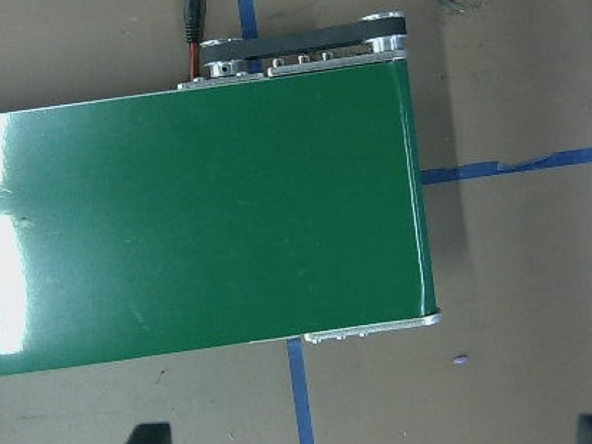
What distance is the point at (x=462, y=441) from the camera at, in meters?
0.48 m.
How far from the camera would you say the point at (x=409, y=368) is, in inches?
18 in.
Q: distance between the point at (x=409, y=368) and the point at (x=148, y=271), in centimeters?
20 cm.
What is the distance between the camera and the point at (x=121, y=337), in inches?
16 in.
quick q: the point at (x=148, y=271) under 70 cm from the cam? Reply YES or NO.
YES.
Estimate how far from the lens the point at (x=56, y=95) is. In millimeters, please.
441 mm.
